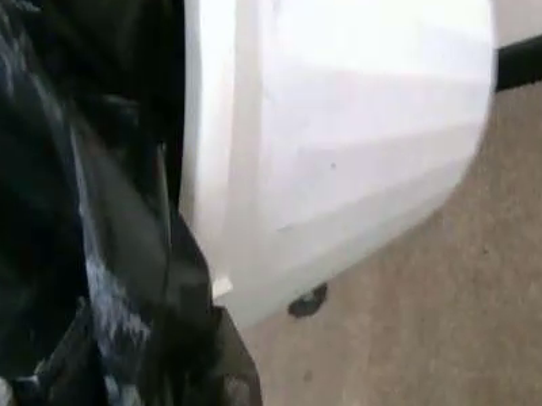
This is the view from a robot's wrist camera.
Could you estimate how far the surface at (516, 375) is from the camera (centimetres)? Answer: Estimated at 42.9 cm.
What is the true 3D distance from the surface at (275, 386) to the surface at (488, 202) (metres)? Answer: roughly 0.344 m
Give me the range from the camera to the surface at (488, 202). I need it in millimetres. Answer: 523 mm or so.
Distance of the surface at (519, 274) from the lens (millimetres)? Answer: About 466 mm from the camera.
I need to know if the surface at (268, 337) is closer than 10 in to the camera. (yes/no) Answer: No
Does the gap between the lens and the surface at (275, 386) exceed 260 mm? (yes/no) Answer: Yes
